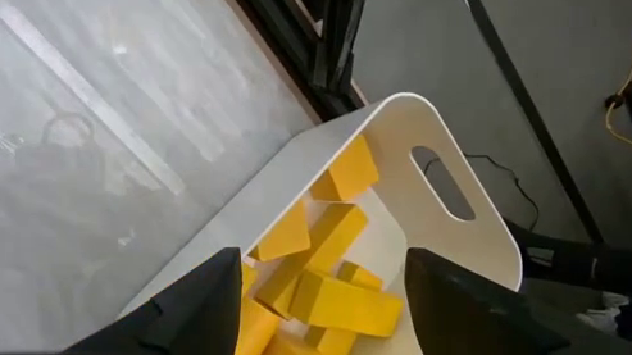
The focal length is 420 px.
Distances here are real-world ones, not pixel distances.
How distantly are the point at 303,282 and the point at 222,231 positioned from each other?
0.056m

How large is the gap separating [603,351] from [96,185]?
20.7 cm

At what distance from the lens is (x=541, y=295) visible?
6.101 ft

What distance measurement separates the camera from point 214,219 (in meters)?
0.227

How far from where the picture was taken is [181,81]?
22.4cm

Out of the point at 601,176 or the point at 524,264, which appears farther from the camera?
the point at 601,176

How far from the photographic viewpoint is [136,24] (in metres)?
0.212

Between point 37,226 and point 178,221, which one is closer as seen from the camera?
point 37,226

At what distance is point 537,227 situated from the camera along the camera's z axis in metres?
1.865

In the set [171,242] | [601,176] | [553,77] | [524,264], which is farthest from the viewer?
[601,176]

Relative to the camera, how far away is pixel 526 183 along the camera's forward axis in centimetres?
181.2

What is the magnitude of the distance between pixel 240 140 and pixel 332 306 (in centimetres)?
10.8

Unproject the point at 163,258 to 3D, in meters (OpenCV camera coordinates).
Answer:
(-0.083, 0.044, 0.218)

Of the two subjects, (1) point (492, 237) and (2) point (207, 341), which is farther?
(1) point (492, 237)

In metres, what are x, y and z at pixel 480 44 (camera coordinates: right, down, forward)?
(0.615, -0.502, 1.654)

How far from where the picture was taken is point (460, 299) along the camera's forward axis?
8.0 centimetres

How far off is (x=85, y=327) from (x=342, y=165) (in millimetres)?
161

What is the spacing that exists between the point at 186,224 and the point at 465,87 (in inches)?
61.76

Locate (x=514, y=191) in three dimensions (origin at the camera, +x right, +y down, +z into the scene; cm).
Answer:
(80.7, 6.0, 177.5)

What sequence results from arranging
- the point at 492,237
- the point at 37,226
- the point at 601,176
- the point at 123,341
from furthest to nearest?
the point at 601,176 → the point at 492,237 → the point at 37,226 → the point at 123,341

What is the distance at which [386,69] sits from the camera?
1.426 m

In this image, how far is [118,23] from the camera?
0.678 ft

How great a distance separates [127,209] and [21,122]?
63mm
